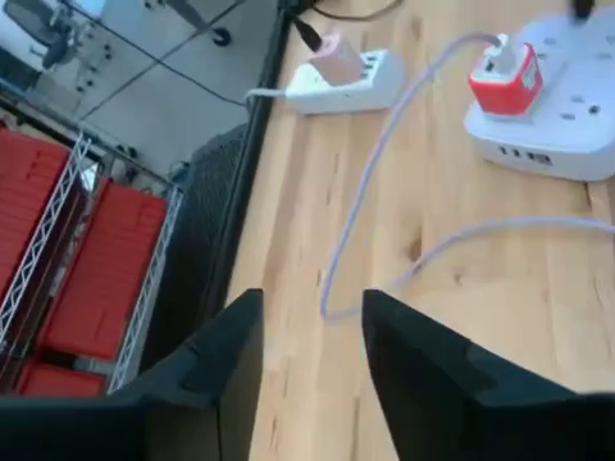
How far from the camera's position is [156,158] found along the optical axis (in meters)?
2.573

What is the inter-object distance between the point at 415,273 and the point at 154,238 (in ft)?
3.609

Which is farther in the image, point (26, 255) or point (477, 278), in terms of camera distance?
point (26, 255)

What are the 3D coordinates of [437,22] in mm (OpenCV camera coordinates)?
(136, -219, 445)

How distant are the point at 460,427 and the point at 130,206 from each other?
1351 millimetres

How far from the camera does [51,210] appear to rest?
3.408ft

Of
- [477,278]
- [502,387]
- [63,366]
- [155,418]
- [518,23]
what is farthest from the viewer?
[63,366]

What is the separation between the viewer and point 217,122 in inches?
88.92

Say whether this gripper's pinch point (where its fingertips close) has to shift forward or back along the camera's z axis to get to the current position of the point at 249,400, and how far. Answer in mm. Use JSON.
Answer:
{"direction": "back", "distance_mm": 33}

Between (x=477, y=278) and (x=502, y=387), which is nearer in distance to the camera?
(x=502, y=387)

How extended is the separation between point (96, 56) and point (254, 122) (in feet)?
15.743

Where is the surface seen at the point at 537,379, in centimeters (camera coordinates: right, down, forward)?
(3.4, 2.2, 6.3)

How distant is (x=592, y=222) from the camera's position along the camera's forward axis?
0.914 feet

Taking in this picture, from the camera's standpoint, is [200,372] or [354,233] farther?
[354,233]

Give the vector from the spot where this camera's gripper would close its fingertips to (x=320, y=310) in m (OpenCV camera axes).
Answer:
(0.009, 0.053, 0.273)

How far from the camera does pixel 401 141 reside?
40.8 centimetres

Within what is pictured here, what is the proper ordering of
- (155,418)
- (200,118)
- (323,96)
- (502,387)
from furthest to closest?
(200,118)
(323,96)
(502,387)
(155,418)

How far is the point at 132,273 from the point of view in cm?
121.9

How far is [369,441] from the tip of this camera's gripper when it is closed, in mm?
241

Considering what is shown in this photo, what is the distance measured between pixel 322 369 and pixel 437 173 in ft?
0.644

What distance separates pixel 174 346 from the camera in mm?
724

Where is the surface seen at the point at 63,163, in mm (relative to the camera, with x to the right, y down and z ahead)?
(-661, -182, 1079)

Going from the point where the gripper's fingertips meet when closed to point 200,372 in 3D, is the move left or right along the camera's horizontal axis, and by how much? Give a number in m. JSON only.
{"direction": "left", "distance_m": 0.019}

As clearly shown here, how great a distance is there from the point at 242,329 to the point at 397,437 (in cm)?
3.9

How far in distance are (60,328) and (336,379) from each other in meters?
1.035

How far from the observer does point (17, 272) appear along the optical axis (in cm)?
96.0

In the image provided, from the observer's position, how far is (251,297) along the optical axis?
3.70 inches
